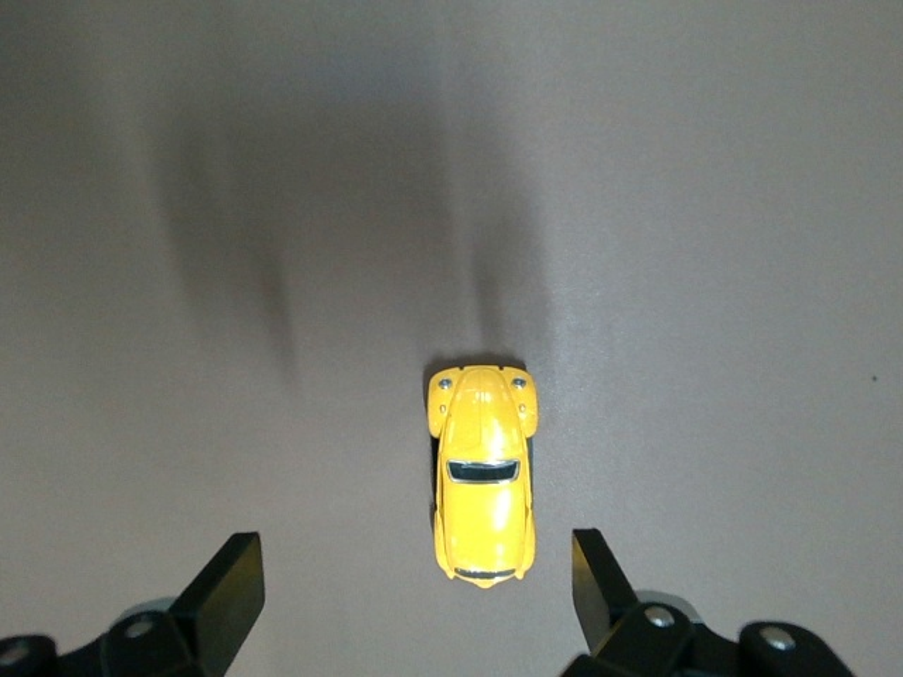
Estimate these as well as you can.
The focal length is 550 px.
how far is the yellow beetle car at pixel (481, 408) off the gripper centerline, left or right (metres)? From here, 0.022 m to the right.
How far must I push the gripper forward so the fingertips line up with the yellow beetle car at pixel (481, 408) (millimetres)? 52 mm or so.
